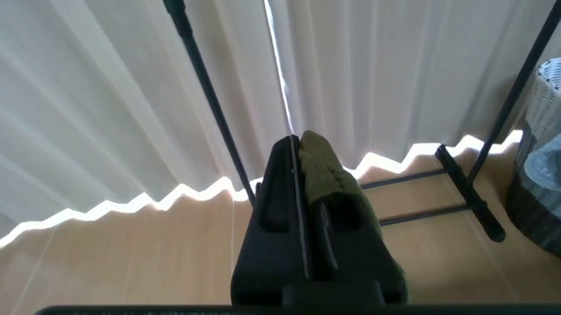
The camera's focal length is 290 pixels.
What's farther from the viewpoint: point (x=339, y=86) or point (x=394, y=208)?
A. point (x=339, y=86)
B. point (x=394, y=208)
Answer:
B
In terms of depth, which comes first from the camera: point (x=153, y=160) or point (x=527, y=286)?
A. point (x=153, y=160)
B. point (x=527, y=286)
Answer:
B
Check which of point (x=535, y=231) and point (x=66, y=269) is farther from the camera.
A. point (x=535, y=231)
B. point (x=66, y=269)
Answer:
B
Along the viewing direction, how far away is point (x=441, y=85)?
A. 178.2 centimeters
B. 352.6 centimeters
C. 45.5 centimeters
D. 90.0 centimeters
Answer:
D
